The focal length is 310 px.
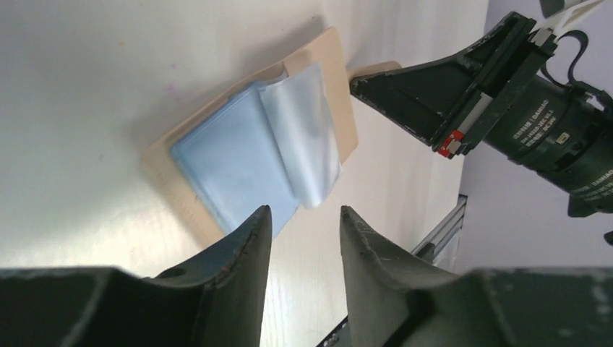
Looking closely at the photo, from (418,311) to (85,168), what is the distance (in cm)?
14.0

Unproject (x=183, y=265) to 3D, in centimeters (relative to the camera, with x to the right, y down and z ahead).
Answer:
(-3.2, 2.3, 8.0)

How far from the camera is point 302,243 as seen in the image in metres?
0.260

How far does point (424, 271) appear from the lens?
2.85 inches

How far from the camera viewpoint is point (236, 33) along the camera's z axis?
17.2 cm

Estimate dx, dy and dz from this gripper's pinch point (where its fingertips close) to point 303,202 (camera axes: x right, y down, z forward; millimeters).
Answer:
(-1, 3, 80)

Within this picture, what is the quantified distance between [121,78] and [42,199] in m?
0.058

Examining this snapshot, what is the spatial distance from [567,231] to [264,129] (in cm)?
66.6

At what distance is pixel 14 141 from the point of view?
0.367 feet

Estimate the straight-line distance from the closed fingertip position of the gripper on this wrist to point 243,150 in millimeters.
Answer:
64

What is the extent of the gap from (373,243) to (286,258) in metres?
0.162

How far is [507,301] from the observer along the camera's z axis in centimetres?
3.1

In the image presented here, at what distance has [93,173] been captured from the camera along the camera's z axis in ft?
0.435

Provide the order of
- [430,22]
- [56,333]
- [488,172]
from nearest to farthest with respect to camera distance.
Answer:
[56,333] < [430,22] < [488,172]

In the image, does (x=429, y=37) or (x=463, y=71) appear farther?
(x=429, y=37)

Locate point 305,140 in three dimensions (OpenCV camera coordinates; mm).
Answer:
(-2, -22, 197)

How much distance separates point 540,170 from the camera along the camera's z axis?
8.63 inches

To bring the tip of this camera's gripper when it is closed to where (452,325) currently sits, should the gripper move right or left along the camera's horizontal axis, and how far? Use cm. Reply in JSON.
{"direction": "right", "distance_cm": 2.0}

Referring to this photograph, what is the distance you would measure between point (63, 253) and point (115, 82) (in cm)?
7.6

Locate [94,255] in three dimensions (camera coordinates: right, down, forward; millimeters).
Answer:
(-97, 37, 139)

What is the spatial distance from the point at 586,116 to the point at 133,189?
0.900 ft

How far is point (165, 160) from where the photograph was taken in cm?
15.6

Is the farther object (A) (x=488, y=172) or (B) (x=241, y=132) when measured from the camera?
(A) (x=488, y=172)

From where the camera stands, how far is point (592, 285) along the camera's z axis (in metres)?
0.032

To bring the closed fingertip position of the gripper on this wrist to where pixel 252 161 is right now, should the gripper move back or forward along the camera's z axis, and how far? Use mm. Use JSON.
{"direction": "forward", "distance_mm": 47}

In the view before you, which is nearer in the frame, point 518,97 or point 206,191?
point 206,191

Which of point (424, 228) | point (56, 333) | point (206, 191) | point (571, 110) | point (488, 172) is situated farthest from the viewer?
point (488, 172)
